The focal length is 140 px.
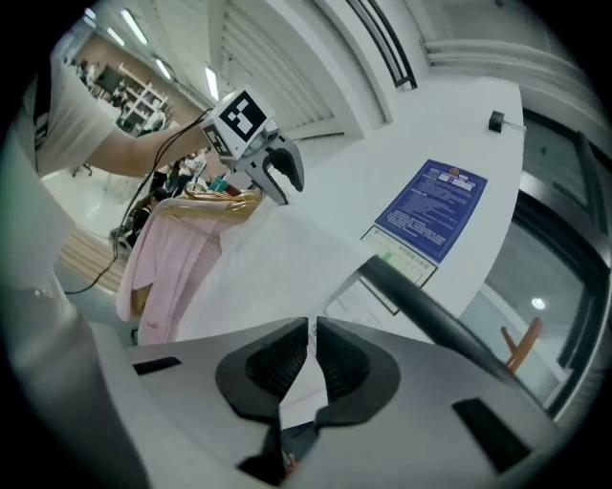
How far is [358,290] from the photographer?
490mm

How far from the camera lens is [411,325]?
13.47 inches

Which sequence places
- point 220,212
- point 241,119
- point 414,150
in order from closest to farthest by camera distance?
1. point 241,119
2. point 220,212
3. point 414,150

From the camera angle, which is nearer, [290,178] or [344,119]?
[290,178]

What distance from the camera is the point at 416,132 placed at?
25.39 inches

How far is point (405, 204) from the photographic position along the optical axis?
51.4 cm

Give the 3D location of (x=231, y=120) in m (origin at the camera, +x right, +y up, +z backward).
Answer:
(-0.095, 0.155, -0.131)

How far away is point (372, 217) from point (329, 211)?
25.5 centimetres

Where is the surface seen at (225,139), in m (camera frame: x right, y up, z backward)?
(-0.105, 0.134, -0.141)

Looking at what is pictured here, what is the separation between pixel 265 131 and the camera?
0.17 metres

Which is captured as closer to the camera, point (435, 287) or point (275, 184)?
point (275, 184)

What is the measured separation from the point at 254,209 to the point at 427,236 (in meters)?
0.56

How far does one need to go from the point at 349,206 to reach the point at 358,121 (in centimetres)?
75.9

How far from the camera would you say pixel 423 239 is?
42.4 cm

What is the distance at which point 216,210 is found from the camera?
33.0cm

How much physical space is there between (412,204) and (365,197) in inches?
9.03

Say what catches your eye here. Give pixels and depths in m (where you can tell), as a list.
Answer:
- cloth [259,259]
- rail [430,310]: 0.080 m

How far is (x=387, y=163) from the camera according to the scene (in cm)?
67.5
